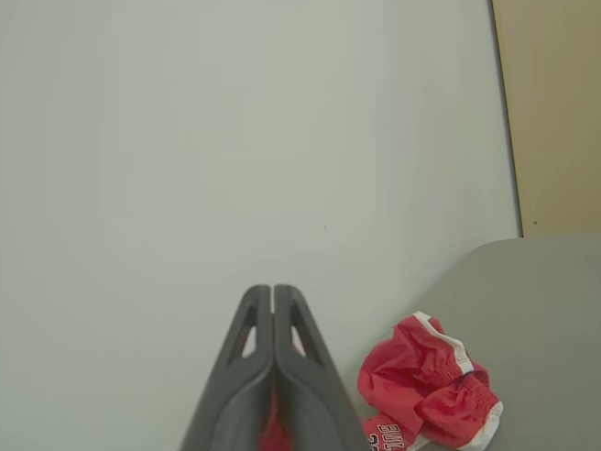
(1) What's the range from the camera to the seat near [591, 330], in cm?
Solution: 71.3
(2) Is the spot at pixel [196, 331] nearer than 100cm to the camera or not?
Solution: Yes
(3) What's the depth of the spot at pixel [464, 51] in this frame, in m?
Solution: 1.441
